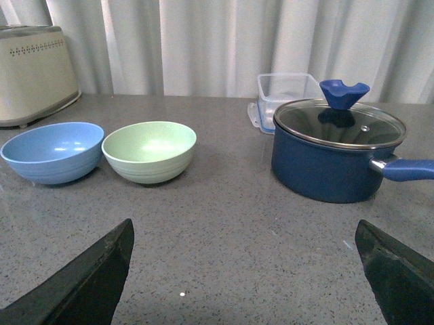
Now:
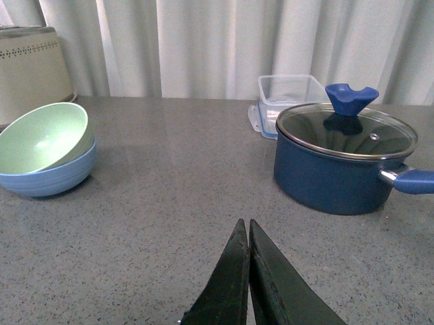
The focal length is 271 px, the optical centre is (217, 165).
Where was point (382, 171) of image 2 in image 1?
[372, 160]
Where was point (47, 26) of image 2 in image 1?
[54, 26]
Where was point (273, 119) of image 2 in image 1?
[271, 115]
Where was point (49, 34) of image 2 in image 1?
[56, 33]
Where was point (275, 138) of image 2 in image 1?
[273, 133]
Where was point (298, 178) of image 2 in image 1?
[293, 168]
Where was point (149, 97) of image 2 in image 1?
[152, 95]
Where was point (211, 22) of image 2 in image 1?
[212, 22]
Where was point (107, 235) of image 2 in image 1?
[114, 220]
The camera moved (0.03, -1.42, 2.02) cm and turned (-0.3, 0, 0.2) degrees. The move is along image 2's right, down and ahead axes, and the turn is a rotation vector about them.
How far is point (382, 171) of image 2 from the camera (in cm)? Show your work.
Same point in image 1: (372, 160)
Lens distortion: small
Without the rotation = (372, 160) rotated by (0.3, 0, -0.2) degrees = (372, 158)
Disparity in y = 158 - 171 = -13 px
Pixels from centre = 158 - 165 = -7 px
Depth = (focal length * move down - pixels from centre * move ahead) / disparity = (271 * (-1.42) - (-7) * 2.02) / (-13) = (-384.82 - (-14.14)) / (-13) = -370.68 / (-13) = 28.5 cm
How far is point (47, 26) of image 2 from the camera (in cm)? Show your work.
Same point in image 1: (54, 26)
Lens distortion: small
Without the rotation = (54, 26) rotated by (0.3, 0, -0.2) degrees = (53, 25)
Disparity in x = 53 - 47 = 6 px, too small to triangulate
Depth: about 62.7 cm
